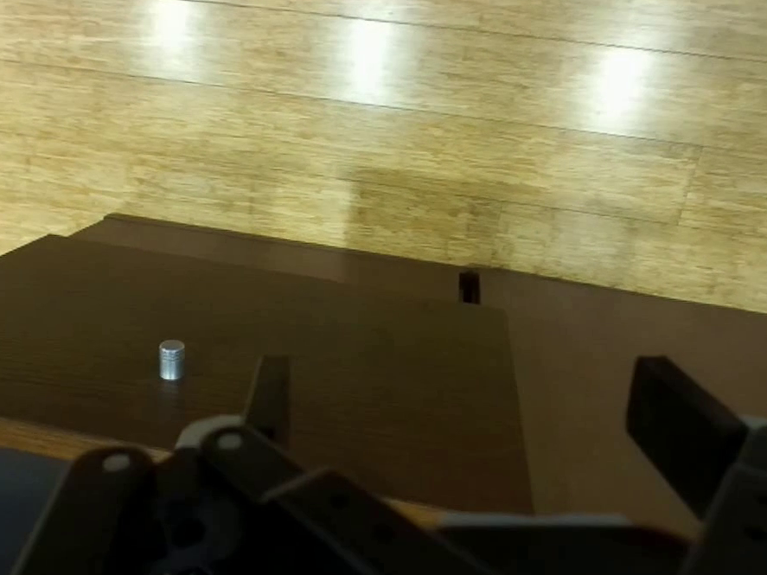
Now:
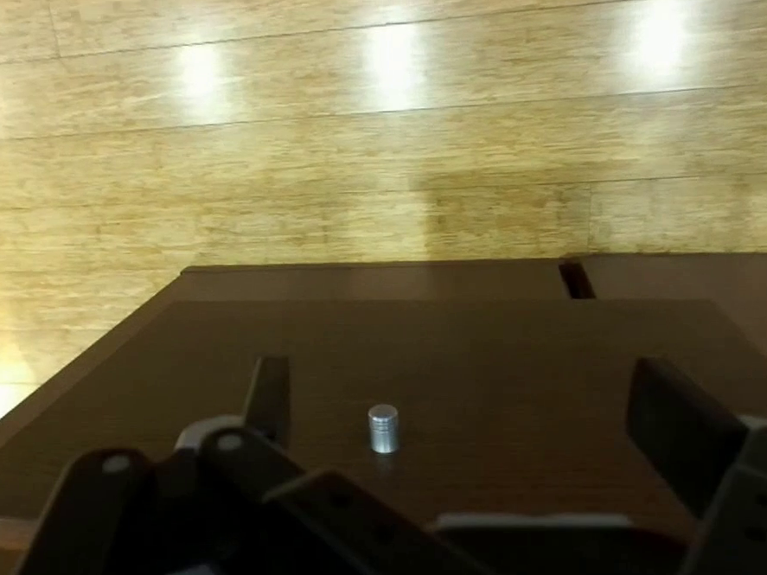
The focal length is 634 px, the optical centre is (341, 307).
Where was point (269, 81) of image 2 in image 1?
[218, 47]
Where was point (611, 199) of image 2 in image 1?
[517, 220]
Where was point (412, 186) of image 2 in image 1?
[339, 174]
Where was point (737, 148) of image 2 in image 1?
[632, 194]
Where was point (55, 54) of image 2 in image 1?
out of view
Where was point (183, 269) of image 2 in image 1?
[107, 214]
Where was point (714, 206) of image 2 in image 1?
[605, 243]
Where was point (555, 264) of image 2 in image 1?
[457, 271]
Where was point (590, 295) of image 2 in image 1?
[482, 305]
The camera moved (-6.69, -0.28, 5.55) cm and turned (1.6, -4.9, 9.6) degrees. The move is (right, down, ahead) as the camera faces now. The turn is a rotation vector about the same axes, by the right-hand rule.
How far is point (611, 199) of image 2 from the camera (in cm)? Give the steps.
In image 1: (517, 220)
Lens distortion: small
Without the rotation = (517, 220) rotated by (-1.6, 4.9, -9.6) degrees = (560, 202)
Disparity in x = 560 − 611 = -51 px
Pixels from centre = 560 − 341 = 219 px
Depth = (focal length × move right − pixels from centre × move ahead) / disparity = (634 × (-6.69) − 219 × 5.55) / (-51) = (-4241.46 − 1215.45) / (-51) = -5456.91 / (-51) = 107.0 cm
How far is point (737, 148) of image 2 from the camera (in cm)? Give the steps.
In image 1: (632, 194)
Lens distortion: small
Without the rotation = (632, 194) rotated by (-1.6, 4.9, -9.6) degrees = (676, 154)
Disparity in x = 676 − 737 = -61 px
Pixels from centre = 676 − 341 = 335 px
Depth = (focal length × move right − pixels from centre × move ahead) / disparity = (634 × (-6.69) − 335 × 5.55) / (-61) = (-4241.46 − 1859.25) / (-61) = -6100.71 / (-61) = 100.0 cm
